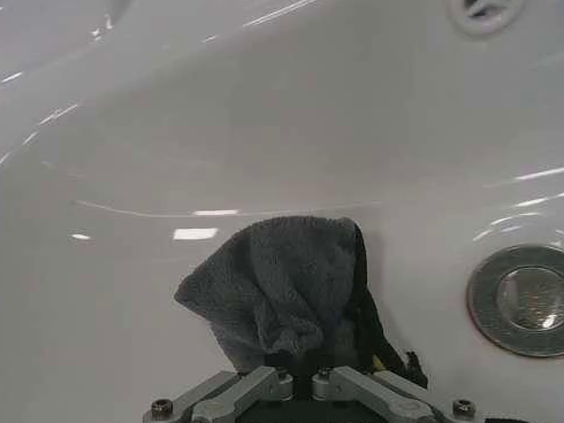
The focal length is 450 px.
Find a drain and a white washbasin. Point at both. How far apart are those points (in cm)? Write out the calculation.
Drain: pixel (539, 304), depth: about 21.7 cm
White washbasin: pixel (112, 123), depth: about 26.2 cm
Gap in the image plane: about 24.6 cm
Depth gap = 26.2 - 21.7 = 4.5 cm
Straight-line distance = sqrt(gap in the image plane^2 + depth gap^2) = sqrt(24.6^2 + 4.5^2) = 25.0 cm
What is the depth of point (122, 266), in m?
0.292
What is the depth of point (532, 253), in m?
0.226
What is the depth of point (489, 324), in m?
0.224
